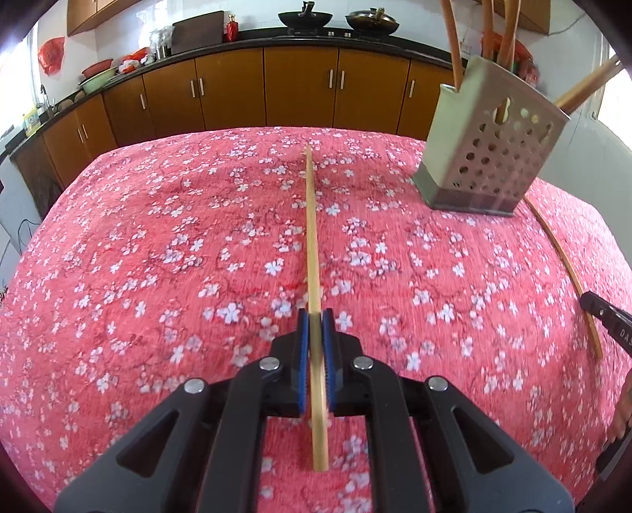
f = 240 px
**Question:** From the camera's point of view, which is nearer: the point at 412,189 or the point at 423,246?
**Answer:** The point at 423,246

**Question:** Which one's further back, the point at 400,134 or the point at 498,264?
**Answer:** The point at 400,134

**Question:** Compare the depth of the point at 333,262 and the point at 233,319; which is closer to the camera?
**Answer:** The point at 233,319

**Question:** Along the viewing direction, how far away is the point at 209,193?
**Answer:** Roughly 193 mm

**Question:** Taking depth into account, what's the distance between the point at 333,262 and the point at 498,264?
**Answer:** Roughly 140 mm

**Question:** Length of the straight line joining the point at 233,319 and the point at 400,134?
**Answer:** Roughly 1457 mm

